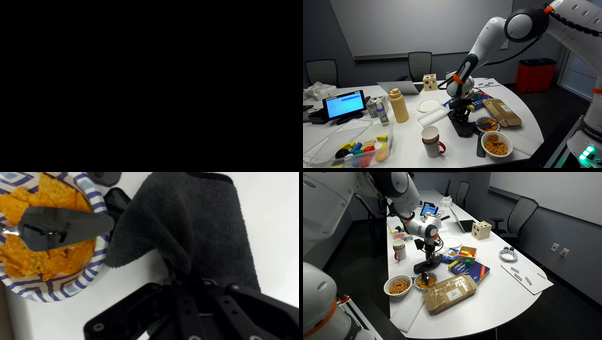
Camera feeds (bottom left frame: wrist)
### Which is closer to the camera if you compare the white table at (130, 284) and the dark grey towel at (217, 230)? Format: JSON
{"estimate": "dark grey towel"}

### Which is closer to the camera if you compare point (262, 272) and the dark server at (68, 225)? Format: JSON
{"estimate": "dark server at (68, 225)"}

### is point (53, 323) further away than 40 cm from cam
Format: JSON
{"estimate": false}

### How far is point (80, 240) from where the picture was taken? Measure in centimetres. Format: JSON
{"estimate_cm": 15.9}

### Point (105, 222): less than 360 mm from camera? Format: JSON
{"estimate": true}

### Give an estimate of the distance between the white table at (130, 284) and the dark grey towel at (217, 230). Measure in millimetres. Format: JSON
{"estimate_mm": 110}

